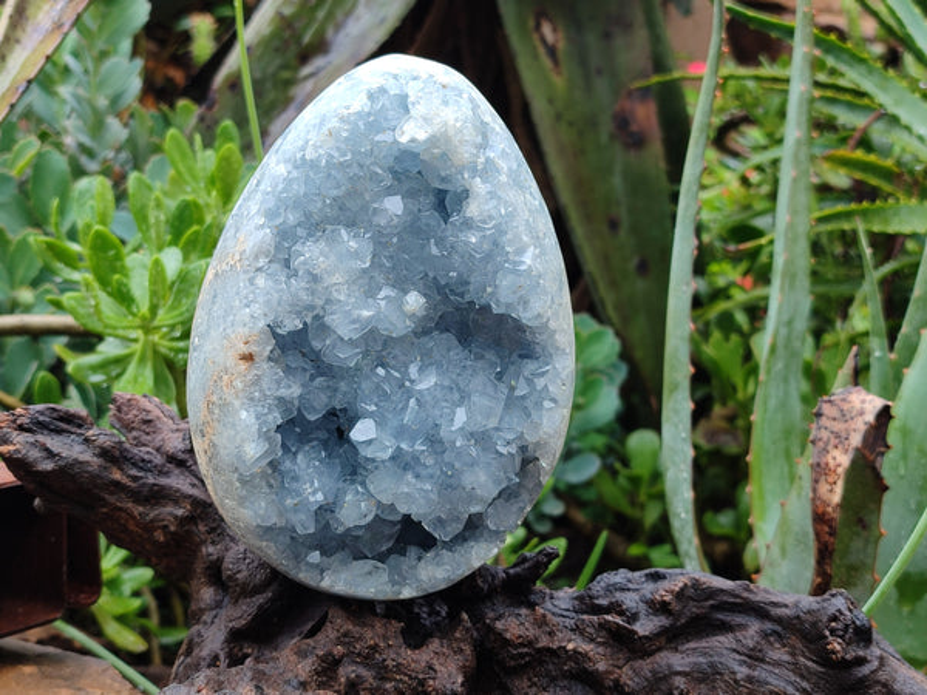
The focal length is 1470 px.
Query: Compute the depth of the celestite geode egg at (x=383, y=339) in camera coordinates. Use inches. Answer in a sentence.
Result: The camera sees the celestite geode egg at (x=383, y=339) at a depth of 20.4 inches.
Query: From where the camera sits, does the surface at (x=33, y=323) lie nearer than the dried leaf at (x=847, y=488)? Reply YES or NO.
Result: NO.
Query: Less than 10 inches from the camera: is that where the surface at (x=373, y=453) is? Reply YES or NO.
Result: NO.
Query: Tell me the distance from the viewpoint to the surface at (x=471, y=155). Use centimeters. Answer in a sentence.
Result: From the viewpoint of this photo, the surface at (x=471, y=155) is 51.1 centimeters away.
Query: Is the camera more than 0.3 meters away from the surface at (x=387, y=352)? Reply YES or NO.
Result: YES.
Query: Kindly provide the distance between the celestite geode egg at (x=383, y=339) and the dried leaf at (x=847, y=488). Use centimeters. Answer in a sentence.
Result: As the crow flies, the celestite geode egg at (x=383, y=339) to the dried leaf at (x=847, y=488) is 20.2 centimeters.
